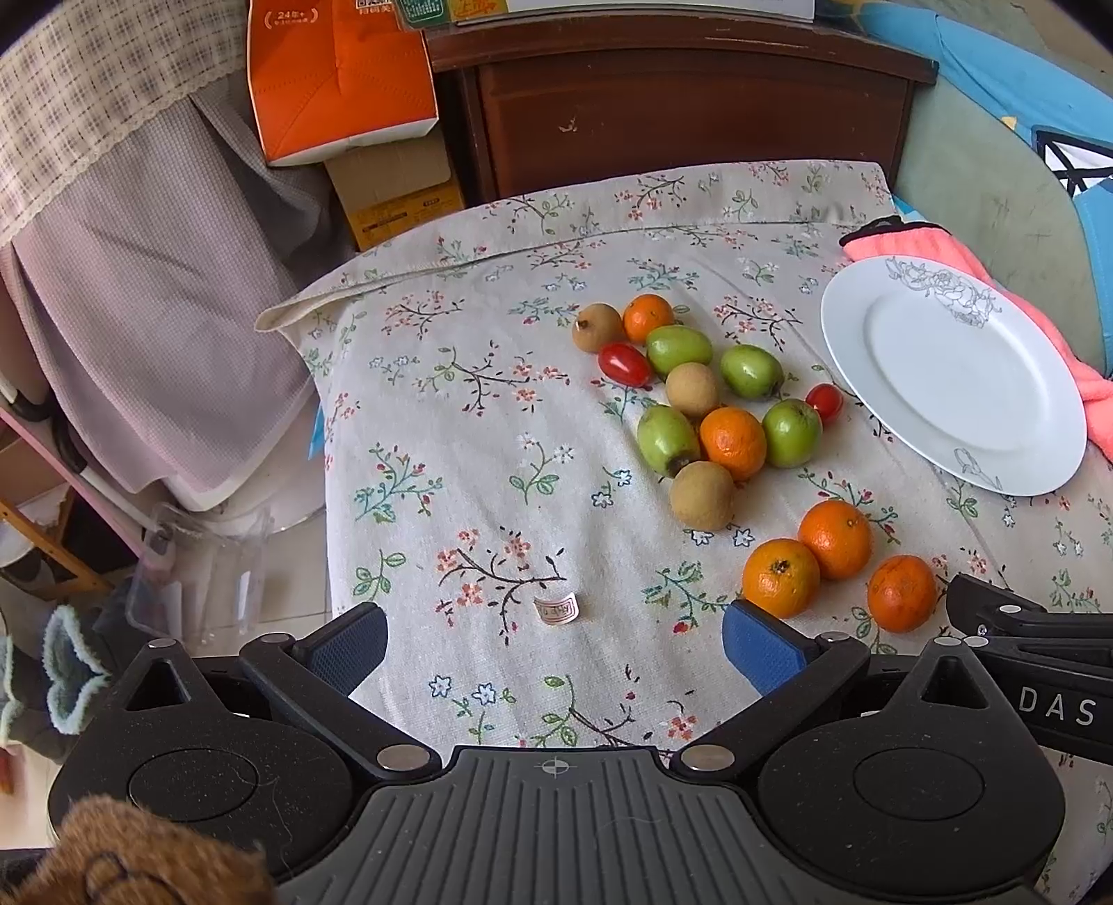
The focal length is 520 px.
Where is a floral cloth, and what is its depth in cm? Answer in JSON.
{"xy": [453, 418], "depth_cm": 27.5}
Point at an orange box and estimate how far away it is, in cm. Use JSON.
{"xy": [341, 70], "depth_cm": 33.1}
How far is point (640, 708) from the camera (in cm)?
18.2
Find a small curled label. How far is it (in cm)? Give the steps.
Pixel: (557, 608)
Edges: (537, 613), (579, 607)
Apparent size = √((579 - 537)² + (613 - 607)²) = 42 px
True size ≈ 1.7 cm
Depth = focal length · true size / apparent size = 520 · 1.7 / 42 = 21.0 cm
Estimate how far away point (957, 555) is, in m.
0.194
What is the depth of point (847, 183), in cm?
39.2
